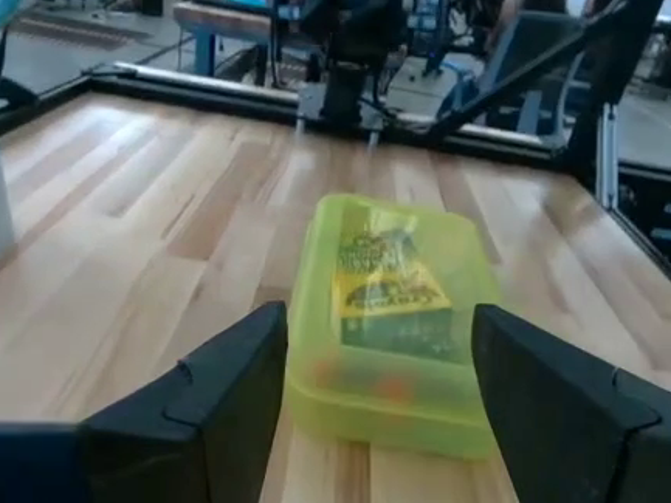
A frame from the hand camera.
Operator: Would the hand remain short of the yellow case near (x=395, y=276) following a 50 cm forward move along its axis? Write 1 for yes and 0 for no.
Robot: 0
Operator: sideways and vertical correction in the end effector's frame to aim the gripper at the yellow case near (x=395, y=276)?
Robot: right 2.3 cm, down 7.7 cm
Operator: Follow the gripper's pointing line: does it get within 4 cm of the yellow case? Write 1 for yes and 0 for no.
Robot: 0
